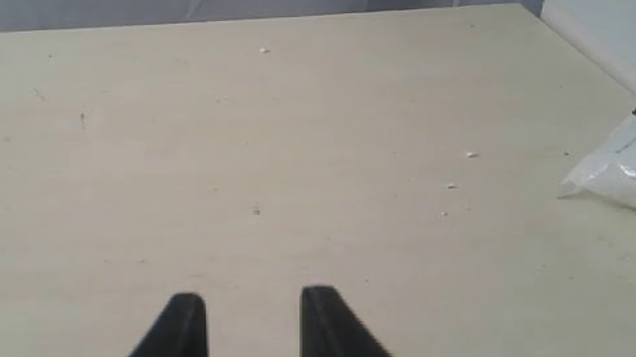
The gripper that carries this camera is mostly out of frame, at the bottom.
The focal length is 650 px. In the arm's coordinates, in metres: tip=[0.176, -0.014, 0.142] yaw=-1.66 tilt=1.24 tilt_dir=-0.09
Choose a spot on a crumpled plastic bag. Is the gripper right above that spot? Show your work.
Crumpled plastic bag: pixel (626, 166)
Spot straight below the gripper: below the picture
Offset right in the picture ≈ 0.235 m
Offset up in the picture ≈ 0.242 m
Picture right, in the arm's axes = (cos(yaw), sin(yaw)) = (cos(-1.66), sin(-1.66)) = (-0.089, -0.996)
Picture up, in the arm's axes = (-sin(yaw), cos(yaw)) = (0.996, -0.089)
Move = offset right × picture right + offset up × picture up = 0.235 × (-0.089, -0.996) + 0.242 × (0.996, -0.089) = (0.220, -0.256) m
Goal = tip + move = (0.176, -0.014) + (0.220, -0.256) = (0.396, -0.270) m
Length of the move = √(0.220² + (-0.256)²) = 0.338 m
Lined up (within 0.02 m)? 0.338 ≥ 0.02, so no
